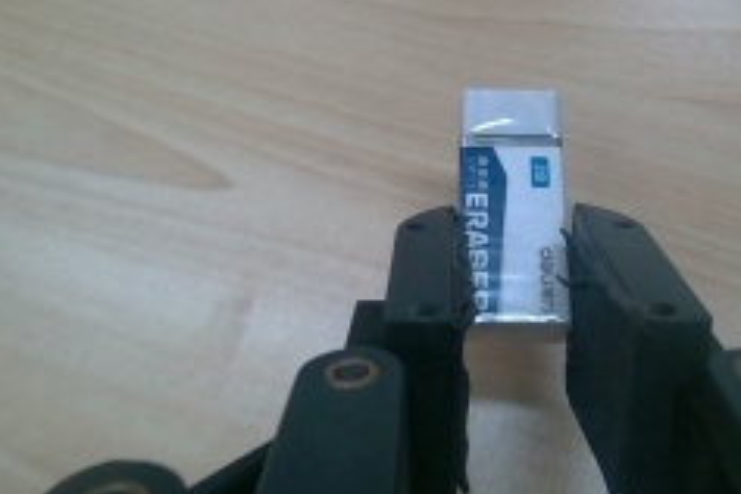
Query: I need the actual distance from the white eraser at pixel (508, 164) to the wooden table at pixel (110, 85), not the on-screen one.
Result: 10.5 cm
Query: the white eraser how wide
Result: 1.5 cm
Query: For this image, determine the depth of the wooden table.
Result: 15.5 cm
Query: How far off is the white eraser from whoever took this picture?
Result: 10.1 cm
